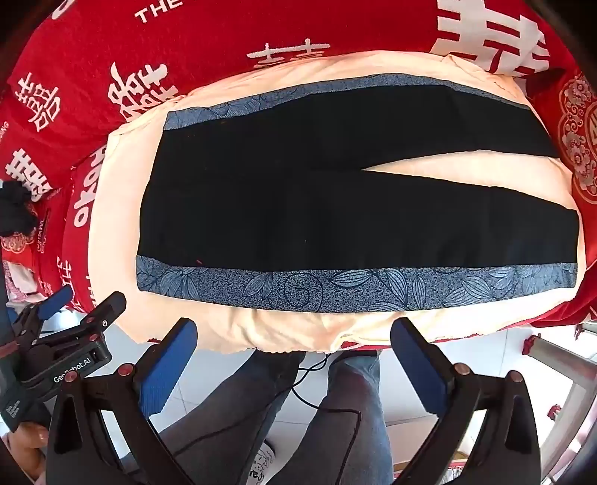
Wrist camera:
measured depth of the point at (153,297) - 13 inches
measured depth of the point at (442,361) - 3 inches
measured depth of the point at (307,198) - 10 inches
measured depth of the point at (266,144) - 12 inches
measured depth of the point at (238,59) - 11 inches
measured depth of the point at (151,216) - 12 inches
